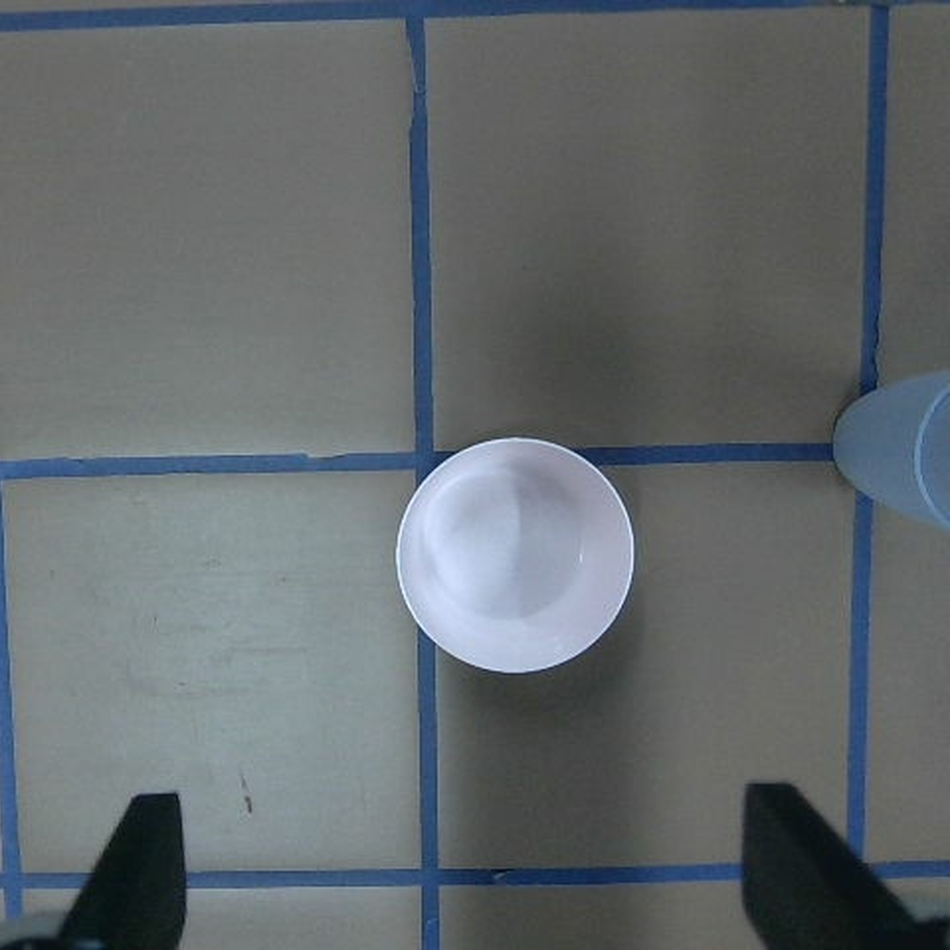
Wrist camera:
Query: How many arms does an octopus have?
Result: An octopus has eight arms.
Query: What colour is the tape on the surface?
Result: Blue
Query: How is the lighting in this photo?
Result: Rather dim, with soft shadows
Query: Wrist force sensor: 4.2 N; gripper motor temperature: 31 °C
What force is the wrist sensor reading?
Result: The wrist force sensor reads 4.2 N.
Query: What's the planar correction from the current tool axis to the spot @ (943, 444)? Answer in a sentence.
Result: Move 21.7 cm to the right and 4.8 cm up to align with the spot @ (943, 444).
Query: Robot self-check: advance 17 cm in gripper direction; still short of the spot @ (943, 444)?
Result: Yep.
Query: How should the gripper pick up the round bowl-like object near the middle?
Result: Grip it gently by the rim and keep it level as you lift.
